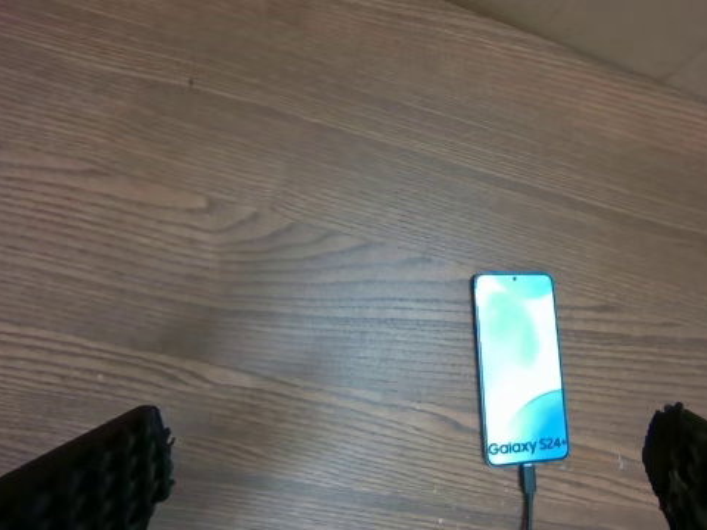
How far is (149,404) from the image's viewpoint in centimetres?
35.3

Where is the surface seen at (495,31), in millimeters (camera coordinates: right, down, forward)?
(141, -231, 460)

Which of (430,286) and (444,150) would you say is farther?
(444,150)

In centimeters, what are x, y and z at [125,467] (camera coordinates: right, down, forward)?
(-4.0, 3.6, 8.8)

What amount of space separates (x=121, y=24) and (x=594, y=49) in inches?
17.28

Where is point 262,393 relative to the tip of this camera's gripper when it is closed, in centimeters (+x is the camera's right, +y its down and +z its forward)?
(-7.5, 6.2, 27.0)

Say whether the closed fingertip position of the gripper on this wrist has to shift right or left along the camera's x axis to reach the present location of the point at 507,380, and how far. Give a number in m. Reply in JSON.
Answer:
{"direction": "right", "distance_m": 0.120}

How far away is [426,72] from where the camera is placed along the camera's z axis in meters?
0.439

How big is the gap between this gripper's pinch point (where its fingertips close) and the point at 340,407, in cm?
28.8

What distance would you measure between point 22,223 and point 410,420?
32.0 centimetres

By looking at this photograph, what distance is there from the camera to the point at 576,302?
420 mm

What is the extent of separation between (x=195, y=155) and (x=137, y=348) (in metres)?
0.153

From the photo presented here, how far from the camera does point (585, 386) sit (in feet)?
1.333

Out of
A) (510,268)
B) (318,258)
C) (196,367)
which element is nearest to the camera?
(196,367)

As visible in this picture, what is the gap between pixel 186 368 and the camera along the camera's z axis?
1.183 feet

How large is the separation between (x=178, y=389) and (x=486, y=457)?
242 millimetres

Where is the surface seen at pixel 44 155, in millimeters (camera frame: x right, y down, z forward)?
(-226, -81, 374)

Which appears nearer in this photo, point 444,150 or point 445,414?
point 445,414

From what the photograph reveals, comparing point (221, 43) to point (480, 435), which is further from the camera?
point (221, 43)

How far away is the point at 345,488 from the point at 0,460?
229mm

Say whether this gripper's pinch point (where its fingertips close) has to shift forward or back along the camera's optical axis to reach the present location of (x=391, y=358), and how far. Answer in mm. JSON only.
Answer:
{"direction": "forward", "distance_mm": 290}

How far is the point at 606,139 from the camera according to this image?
0.459 metres

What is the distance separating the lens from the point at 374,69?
431mm

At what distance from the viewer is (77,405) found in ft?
1.135

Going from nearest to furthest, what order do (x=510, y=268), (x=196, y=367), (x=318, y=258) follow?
(x=196, y=367)
(x=318, y=258)
(x=510, y=268)

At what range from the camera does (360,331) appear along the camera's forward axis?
0.385 m

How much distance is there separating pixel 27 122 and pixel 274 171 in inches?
7.13
